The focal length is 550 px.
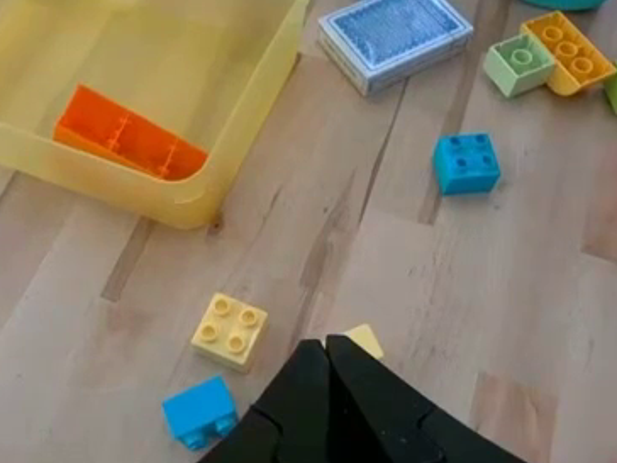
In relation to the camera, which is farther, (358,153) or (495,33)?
(495,33)

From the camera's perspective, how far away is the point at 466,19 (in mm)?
434

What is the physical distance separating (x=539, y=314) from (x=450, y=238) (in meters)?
0.067

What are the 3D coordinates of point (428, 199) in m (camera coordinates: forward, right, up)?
(0.356, 0.075, 0.020)

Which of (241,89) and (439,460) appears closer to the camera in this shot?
(439,460)

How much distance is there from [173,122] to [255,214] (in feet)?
0.306

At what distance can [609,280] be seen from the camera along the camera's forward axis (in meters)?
0.333

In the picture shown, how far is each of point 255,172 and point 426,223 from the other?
0.375 ft

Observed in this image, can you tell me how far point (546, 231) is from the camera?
13.71 inches

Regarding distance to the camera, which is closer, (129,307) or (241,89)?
(129,307)

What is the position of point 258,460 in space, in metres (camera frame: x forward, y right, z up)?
(0.059, -0.006, -0.025)

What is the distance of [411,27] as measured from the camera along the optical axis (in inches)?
15.84

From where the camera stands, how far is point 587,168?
1.219 ft

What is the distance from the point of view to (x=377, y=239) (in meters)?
0.341

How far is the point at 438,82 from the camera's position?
0.403 m

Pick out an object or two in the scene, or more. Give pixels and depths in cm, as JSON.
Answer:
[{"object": "yellow block", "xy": [233, 326], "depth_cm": 29.1}, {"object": "blue block", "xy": [199, 411], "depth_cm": 25.7}]

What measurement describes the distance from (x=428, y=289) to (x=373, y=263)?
0.035 metres

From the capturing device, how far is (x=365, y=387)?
0.264 ft
